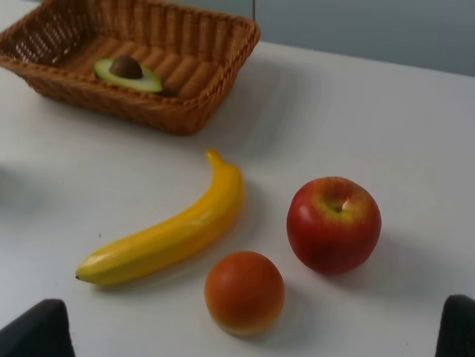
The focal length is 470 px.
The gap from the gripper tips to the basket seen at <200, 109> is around 39.8 centimetres.
